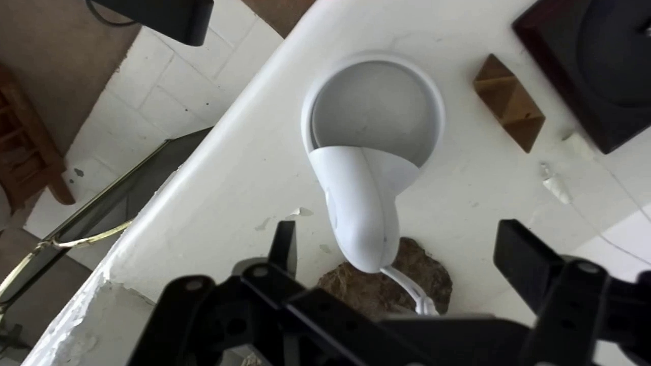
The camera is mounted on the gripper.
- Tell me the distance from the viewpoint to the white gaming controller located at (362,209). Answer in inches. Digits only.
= 6.8
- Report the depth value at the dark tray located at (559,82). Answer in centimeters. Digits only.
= 23.4
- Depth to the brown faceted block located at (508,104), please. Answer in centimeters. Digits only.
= 23.1
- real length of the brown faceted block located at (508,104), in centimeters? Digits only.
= 5.9
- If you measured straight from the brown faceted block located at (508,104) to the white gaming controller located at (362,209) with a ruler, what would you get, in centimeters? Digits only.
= 12.8
